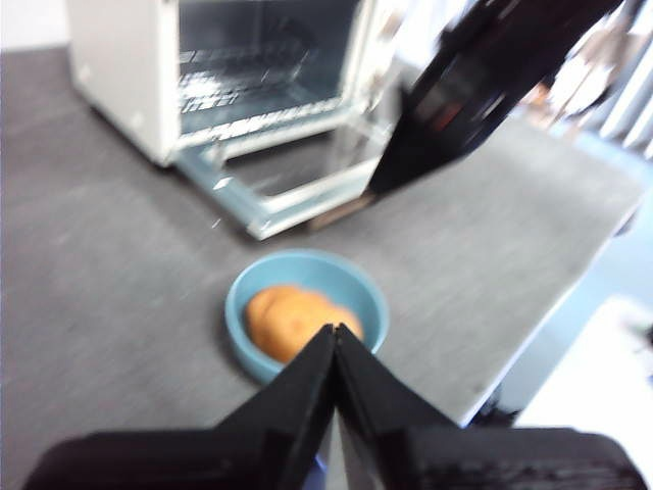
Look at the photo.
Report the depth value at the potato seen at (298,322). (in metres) 0.332 metres
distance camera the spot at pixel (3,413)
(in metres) 0.300 metres
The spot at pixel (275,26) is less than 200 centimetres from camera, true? yep
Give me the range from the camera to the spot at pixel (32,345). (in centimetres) 34.0 centimetres
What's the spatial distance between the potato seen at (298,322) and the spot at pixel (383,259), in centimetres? 18.3 centimetres
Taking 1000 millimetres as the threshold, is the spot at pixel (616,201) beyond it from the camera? nope
